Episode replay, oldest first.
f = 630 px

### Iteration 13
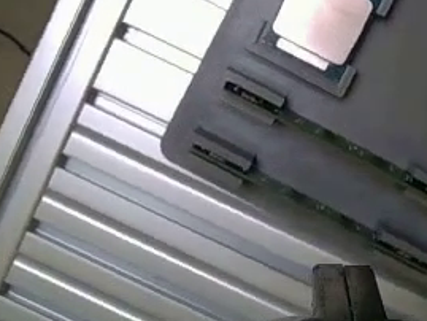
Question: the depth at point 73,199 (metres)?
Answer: 0.364 m


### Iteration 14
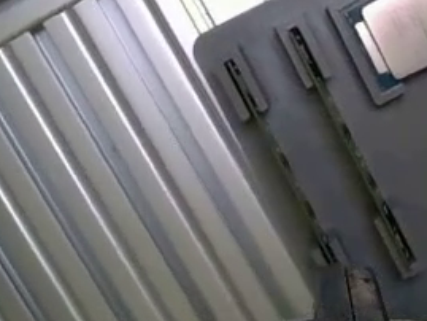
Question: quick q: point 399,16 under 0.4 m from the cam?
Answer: yep

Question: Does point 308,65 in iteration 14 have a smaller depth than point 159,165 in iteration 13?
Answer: yep

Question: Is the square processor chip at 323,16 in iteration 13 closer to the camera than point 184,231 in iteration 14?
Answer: yep

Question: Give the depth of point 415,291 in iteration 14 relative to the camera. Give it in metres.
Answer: 0.336 m

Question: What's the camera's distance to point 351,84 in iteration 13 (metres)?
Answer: 0.324 m

